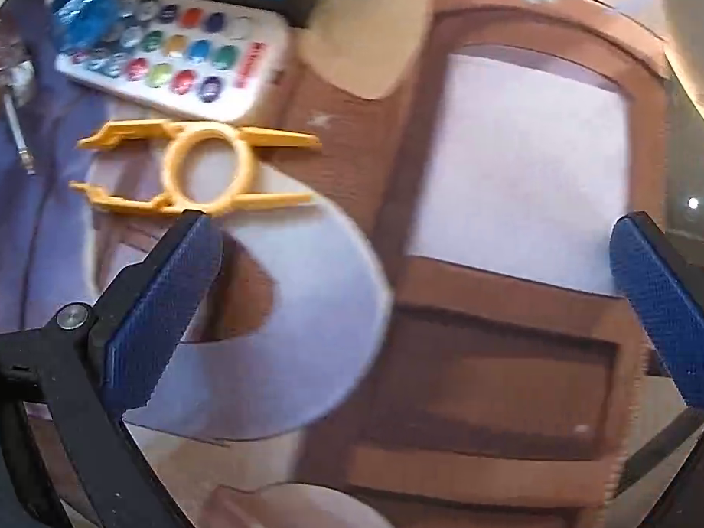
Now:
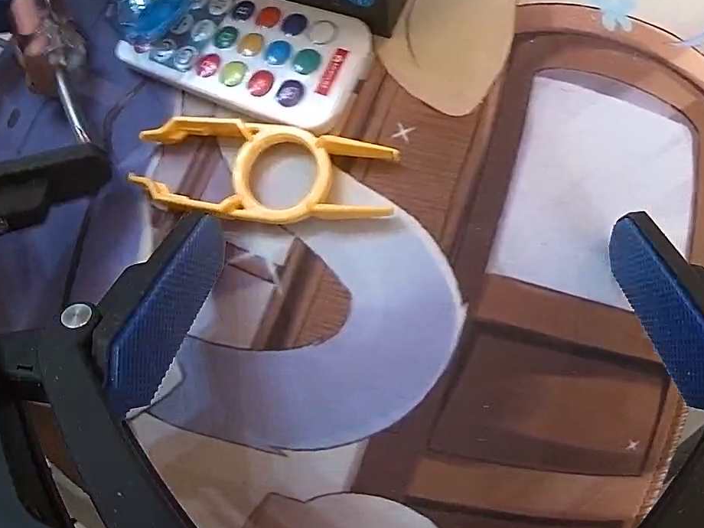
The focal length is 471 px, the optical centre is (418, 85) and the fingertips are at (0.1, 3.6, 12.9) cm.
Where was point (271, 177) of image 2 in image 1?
[197, 172]
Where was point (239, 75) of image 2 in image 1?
[165, 76]
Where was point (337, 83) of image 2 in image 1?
[255, 75]
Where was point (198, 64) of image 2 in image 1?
[128, 69]
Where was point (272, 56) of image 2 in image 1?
[195, 55]
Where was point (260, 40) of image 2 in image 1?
[183, 41]
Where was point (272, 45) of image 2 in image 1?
[195, 44]
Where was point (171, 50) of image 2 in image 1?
[104, 58]
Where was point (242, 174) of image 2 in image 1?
[171, 171]
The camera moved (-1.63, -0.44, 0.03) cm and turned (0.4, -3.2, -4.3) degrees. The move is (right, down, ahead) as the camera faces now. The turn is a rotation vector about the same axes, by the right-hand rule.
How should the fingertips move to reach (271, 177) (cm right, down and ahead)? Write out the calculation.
Same point in image 1: (197, 172)
Lens distortion: too large to triangulate
Depth ≈ 12.3 cm
Right of the camera ≈ -4.0 cm
Down from the camera ≈ 2.5 cm
Offset = (right, down, depth) − fingertips = (-4.0, 2.5, 12.3) − (0.1, 3.6, 12.9) = (-4.1, -1.1, -0.6) cm
If I closed now, would that point be between the fingertips? maybe
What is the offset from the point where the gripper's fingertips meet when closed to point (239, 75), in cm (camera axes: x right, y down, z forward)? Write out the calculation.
Same point in image 1: (165, 76)
Lens distortion: too large to triangulate
Depth ≈ 13.3 cm
Right of the camera ≈ -5.3 cm
Down from the camera ≈ -0.3 cm
Offset = (right, down, depth) − fingertips = (-5.3, -0.3, 13.3) − (0.1, 3.6, 12.9) = (-5.4, -3.9, 0.4) cm
If I closed now, would that point be between the fingertips? no
